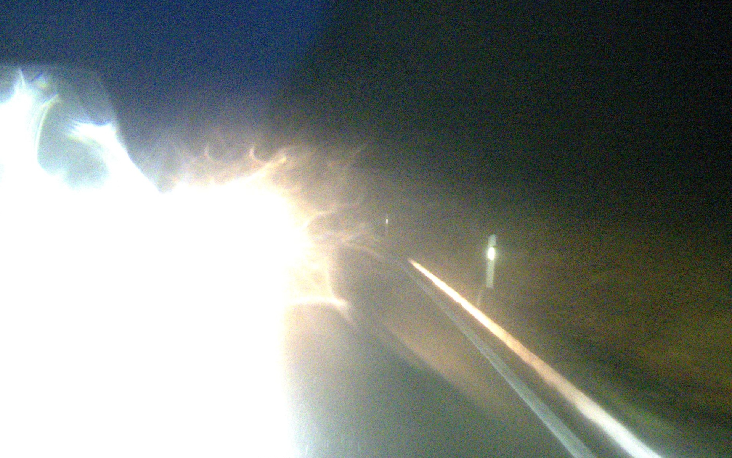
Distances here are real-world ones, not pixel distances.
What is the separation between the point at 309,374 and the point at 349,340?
119 inches

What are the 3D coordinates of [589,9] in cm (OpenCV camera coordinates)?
(614, -578, 3545)

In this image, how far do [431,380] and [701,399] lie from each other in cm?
270

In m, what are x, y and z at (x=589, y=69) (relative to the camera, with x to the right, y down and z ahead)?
(5.86, -3.98, 33.80)

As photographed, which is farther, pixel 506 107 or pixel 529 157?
pixel 506 107

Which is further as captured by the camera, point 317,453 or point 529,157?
point 529,157

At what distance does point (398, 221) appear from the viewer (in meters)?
58.9

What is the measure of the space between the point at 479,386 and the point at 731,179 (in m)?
14.8

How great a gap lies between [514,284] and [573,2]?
493 inches

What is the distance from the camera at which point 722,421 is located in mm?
8950

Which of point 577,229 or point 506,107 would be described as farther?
point 506,107

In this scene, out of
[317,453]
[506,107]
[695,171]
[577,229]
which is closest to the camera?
[317,453]

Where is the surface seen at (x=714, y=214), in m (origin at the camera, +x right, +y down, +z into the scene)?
(5.77, -0.16, 21.49)

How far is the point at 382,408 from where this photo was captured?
393 inches

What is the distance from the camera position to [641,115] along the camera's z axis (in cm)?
2984

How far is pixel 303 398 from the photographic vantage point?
34.7 ft

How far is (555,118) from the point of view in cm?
3735

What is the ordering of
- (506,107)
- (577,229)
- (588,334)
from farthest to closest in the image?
(506,107)
(577,229)
(588,334)

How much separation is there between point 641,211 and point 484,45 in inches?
751

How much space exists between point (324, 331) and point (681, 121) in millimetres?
10818

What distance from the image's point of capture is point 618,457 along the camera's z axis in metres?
7.96

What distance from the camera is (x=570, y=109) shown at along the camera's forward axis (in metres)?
35.3

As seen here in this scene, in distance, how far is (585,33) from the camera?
3076 cm
